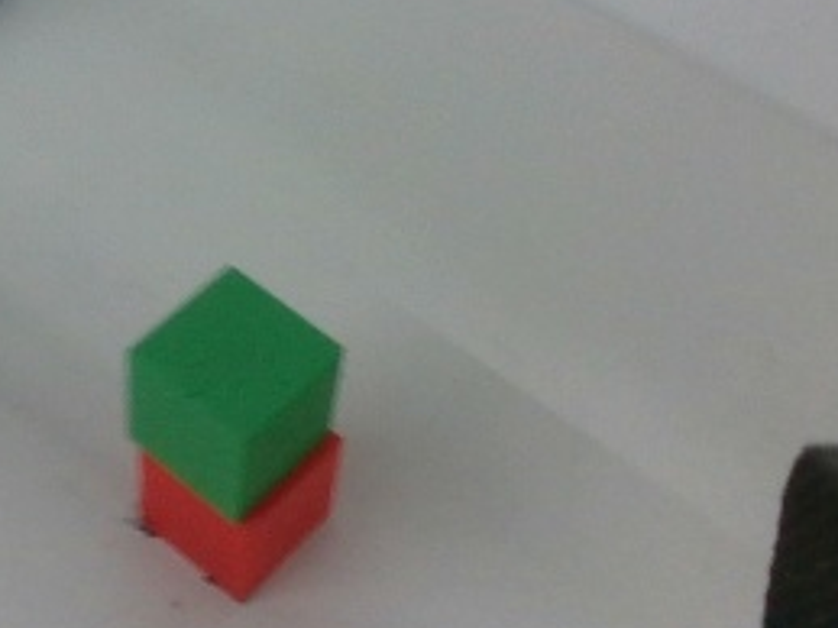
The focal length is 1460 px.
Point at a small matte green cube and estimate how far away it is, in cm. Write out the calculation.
Pixel: (234, 364)
Edges: (158, 462), (302, 318)
Span in the image = √((302 − 158)² + (462 − 318)²) = 204 px
Physical span ≈ 7.0 cm
Distance from the camera = focal length × physical span ÷ span in the image = 1460 × 7.0 ÷ 204 = 50.1 cm
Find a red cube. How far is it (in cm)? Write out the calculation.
Pixel: (234, 551)
Edges: (155, 531), (328, 513)
Span in the image = √((328 − 155)² + (531 − 513)²) = 174 px
Physical span ≈ 6.2 cm
Distance from the camera = focal length × physical span ÷ span in the image = 1460 × 6.2 ÷ 174 = 52.0 cm
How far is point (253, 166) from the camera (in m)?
0.651
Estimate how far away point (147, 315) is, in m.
0.595
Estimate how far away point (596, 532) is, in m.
0.546
